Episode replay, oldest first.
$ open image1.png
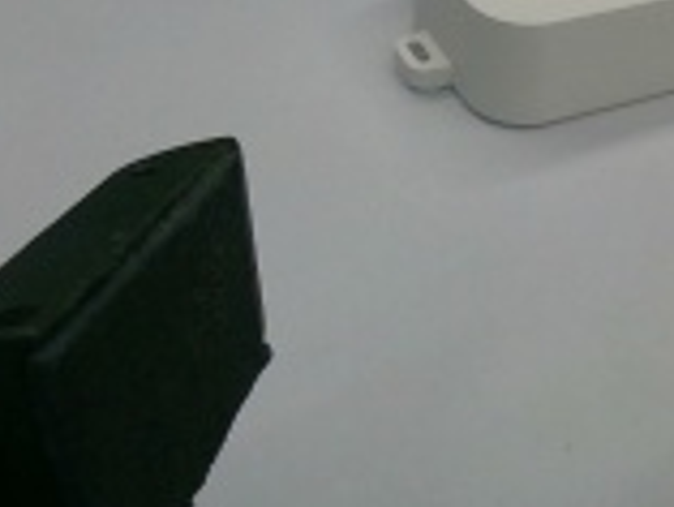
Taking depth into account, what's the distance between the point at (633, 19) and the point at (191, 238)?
17.2 centimeters or so.

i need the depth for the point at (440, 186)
I'd estimate 23.1 centimeters.

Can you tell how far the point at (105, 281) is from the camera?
It's 8.1 centimeters away.

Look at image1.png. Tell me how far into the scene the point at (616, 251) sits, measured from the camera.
20.8 centimeters, roughly.

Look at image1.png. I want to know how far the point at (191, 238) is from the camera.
Maybe 9.2 centimeters.

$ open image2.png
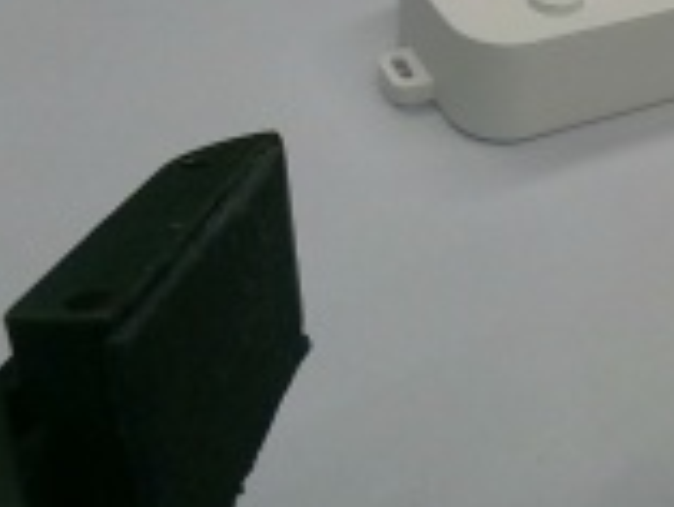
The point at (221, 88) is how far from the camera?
28.4 centimeters, roughly.

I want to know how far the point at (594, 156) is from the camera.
Estimated at 24.3 centimeters.

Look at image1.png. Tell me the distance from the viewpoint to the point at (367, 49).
That's 27.9 centimeters.

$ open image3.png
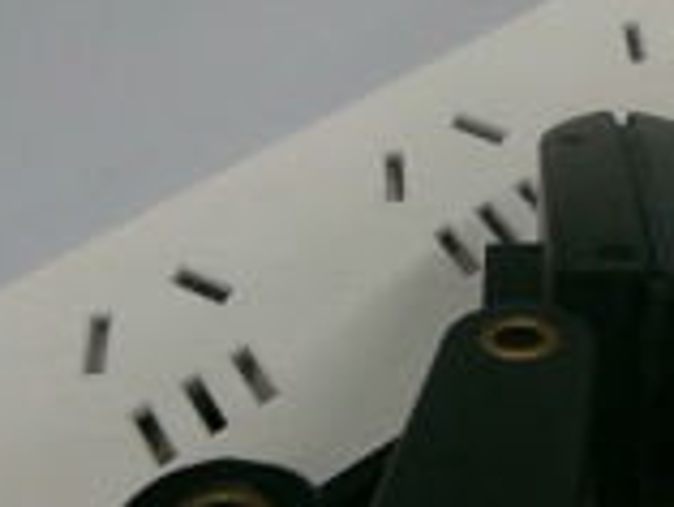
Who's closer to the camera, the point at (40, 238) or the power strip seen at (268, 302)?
The power strip seen at (268, 302) is in front.

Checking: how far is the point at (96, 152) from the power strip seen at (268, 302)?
About 7.1 centimeters apart.

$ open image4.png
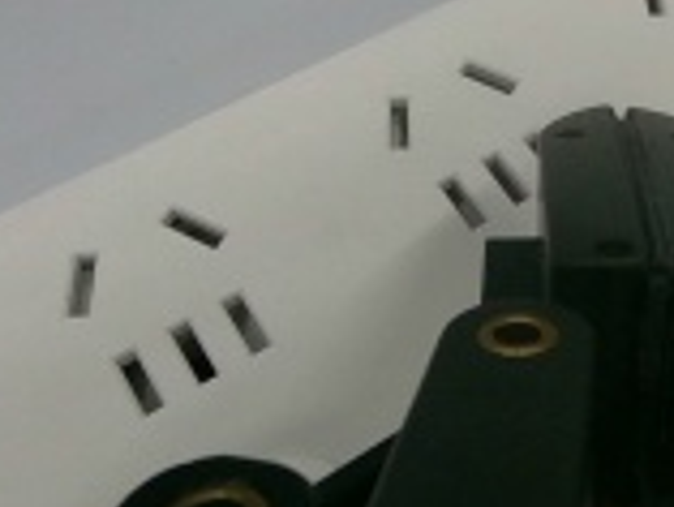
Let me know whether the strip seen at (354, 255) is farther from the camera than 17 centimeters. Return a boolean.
false

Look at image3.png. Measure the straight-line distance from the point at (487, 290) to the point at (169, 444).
~4.4 centimeters

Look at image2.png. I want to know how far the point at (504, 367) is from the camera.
Roughly 19.9 centimeters from the viewpoint.

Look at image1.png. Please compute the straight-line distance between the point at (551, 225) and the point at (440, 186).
3.1 centimeters

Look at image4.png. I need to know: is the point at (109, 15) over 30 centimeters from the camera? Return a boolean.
false

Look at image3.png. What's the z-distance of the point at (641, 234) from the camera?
8.3 centimeters, roughly.

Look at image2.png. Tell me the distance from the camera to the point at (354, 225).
Looks like 23.6 centimeters.

